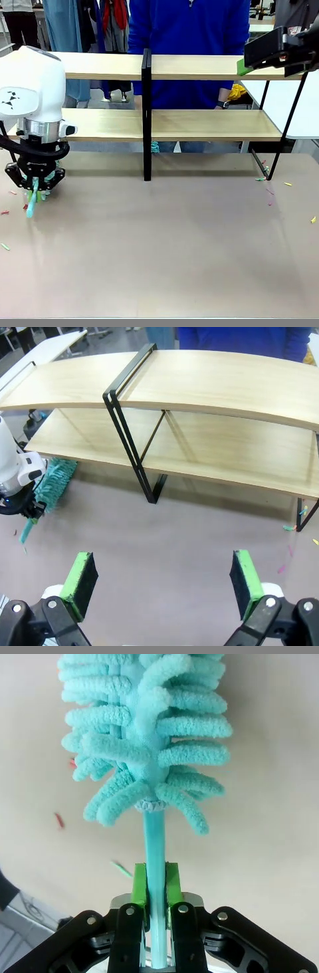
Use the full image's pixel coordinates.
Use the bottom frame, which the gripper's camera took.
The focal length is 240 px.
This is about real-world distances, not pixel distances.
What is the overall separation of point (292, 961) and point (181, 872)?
0.181 meters

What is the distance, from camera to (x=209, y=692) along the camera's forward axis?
9.5 cm

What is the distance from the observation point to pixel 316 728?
144mm

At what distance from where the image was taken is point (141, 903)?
0.113m

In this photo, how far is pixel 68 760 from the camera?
0.713 feet

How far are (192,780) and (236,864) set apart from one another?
145 millimetres

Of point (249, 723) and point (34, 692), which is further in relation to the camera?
point (34, 692)

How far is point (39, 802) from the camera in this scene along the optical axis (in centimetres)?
25.7

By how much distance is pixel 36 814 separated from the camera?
0.882 ft

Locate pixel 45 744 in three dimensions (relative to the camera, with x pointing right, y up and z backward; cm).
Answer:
(-11.4, 7.0, -21.5)

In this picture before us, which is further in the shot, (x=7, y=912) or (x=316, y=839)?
(x=7, y=912)

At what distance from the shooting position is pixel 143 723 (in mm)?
91

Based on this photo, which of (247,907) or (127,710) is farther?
(247,907)

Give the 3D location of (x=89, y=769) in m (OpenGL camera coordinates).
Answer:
(-0.033, 0.021, -0.111)

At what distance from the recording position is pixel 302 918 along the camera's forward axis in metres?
0.235

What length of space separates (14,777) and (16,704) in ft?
0.295

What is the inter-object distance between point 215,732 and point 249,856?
0.510 ft
